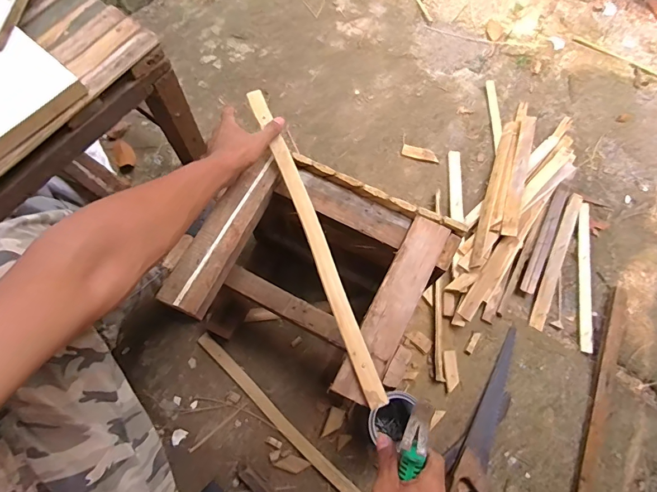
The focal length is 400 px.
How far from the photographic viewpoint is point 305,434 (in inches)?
32.01

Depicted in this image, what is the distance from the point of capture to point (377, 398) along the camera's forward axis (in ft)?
1.670

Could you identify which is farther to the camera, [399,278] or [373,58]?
[373,58]

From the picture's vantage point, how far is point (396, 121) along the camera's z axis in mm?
1098

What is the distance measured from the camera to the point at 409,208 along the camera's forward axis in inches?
24.10

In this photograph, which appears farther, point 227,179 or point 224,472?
point 224,472

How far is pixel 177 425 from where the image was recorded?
804 millimetres

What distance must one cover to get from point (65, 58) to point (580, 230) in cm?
113.3

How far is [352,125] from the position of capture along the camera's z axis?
3.574 ft

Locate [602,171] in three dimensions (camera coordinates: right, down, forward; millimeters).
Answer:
(751, -204, 1084)

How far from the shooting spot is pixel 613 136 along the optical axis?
1.119 metres

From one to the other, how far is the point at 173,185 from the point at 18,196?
24.2 cm

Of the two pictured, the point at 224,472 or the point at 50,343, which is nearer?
the point at 50,343

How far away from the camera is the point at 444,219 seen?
23.45 inches

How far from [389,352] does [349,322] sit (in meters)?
0.068

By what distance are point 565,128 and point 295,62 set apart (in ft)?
2.535

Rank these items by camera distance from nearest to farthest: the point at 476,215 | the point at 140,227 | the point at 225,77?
1. the point at 140,227
2. the point at 476,215
3. the point at 225,77

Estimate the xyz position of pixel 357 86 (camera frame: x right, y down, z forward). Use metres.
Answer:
(0.084, -0.458, 1.133)

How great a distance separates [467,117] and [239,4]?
0.785 metres

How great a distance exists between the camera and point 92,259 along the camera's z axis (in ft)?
1.040

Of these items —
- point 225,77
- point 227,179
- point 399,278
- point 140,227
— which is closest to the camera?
point 140,227

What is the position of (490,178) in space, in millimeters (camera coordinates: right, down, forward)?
(418, -175, 1022)

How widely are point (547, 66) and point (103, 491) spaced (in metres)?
1.433
